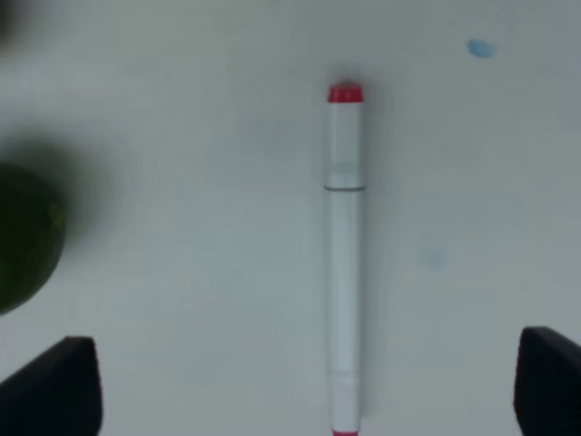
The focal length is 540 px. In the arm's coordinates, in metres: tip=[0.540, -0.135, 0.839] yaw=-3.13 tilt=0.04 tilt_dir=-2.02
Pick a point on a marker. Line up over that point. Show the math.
Marker: pixel (345, 254)
Going straight down, the gripper lands at: (295, 205)
Gap right in the picture ≈ 0.019 m
Gap up in the picture ≈ -0.016 m
Picture right, in the arm's axes = (cos(yaw), sin(yaw)) = (cos(-3.13), sin(-3.13)) = (-1.000, -0.012)
Picture up, in the arm's axes = (-sin(yaw), cos(yaw)) = (0.012, -1.000)
Move = gap right × picture right + gap up × picture up = 0.019 × (-1.000, -0.012) + (-0.016) × (0.012, -1.000) = (-0.019, 0.016) m
New position = tip + move = (0.540, -0.135) + (-0.019, 0.016) = (0.521, -0.119) m
Length of the move = √((-0.019)² + 0.016²) = 0.025 m
Lined up before moving (within 0.02 m)? 0.025 ≥ 0.02, so no
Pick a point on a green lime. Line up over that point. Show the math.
Green lime: pixel (23, 236)
Going straight down, the gripper lands at: (295, 205)
Gap right in the picture ≈ -0.094 m
Gap up in the picture ≈ 0.001 m
Picture right, in the arm's axes = (cos(yaw), sin(yaw)) = (cos(-3.13), sin(-3.13)) = (-1.000, -0.012)
Picture up, in the arm's axes = (-sin(yaw), cos(yaw)) = (0.012, -1.000)
Move = gap right × picture right + gap up × picture up = -0.094 × (-1.000, -0.012) + 0.001 × (0.012, -1.000) = (0.094, 0.000) m
New position = tip + move = (0.540, -0.135) + (0.094, 0.000) = (0.634, -0.135) m
Length of the move = √(0.094² + 0.000²) = 0.094 m
Lined up before moving (within 0.02 m)? 0.094 ≥ 0.02, so no
